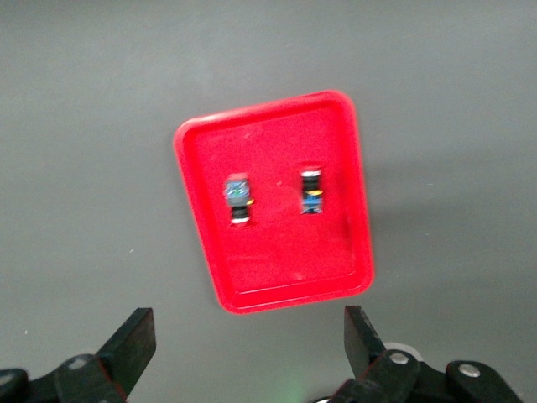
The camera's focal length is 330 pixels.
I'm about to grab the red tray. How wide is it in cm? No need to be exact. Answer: approximately 27 cm
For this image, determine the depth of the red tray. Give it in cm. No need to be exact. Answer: approximately 50 cm
